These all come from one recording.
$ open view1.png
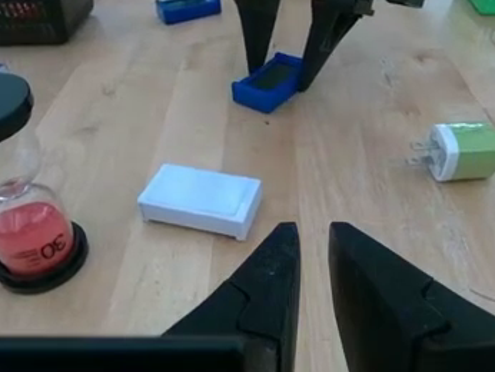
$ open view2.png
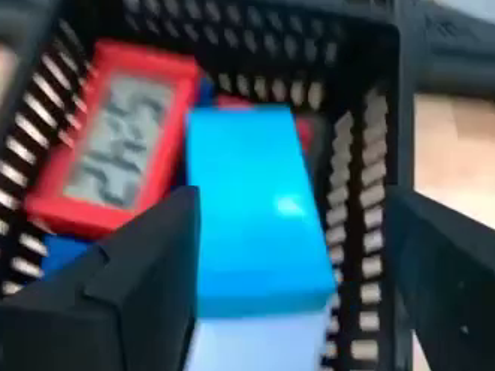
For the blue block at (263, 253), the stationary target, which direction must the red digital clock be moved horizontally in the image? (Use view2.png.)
right
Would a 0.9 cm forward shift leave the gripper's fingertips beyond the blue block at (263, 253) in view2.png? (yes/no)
No.
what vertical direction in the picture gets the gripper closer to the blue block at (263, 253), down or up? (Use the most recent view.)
down
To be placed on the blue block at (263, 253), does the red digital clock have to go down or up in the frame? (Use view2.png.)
down
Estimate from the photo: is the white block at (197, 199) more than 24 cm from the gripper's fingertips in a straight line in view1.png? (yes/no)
No.
